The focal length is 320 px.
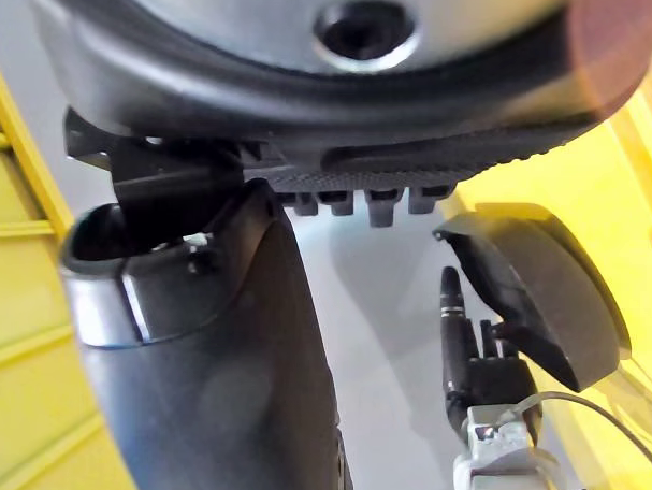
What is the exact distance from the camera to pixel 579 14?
4.3cm

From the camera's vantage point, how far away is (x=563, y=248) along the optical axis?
0.243 meters

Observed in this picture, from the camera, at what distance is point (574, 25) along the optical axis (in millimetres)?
44

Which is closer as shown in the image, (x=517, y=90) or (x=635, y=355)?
(x=517, y=90)

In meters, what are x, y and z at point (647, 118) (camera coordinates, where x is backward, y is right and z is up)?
(-0.129, 0.130, 0.051)

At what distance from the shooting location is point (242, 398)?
0.057 metres

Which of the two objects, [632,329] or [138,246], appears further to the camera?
[632,329]

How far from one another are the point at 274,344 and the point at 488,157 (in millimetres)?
57

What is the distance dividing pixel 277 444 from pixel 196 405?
1.9 centimetres

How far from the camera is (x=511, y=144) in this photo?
6.2 cm

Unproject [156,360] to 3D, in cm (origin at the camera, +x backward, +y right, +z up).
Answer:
(-5.1, -2.7, -1.8)

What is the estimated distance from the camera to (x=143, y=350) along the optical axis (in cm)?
5.0

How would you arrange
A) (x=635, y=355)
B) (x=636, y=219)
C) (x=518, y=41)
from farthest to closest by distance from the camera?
(x=635, y=355)
(x=636, y=219)
(x=518, y=41)

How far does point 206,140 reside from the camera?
0.062 m

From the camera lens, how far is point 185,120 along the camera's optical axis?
5.2 cm

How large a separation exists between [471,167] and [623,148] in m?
0.131

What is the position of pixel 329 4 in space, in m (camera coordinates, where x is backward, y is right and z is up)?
(-0.041, 0.000, 0.030)

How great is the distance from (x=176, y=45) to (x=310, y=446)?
80mm

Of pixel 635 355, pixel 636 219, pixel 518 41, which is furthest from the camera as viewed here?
pixel 635 355

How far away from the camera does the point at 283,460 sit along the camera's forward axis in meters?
0.066

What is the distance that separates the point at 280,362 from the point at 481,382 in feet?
1.036

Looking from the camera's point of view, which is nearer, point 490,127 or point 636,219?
point 490,127

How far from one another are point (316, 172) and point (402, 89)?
0.101 feet
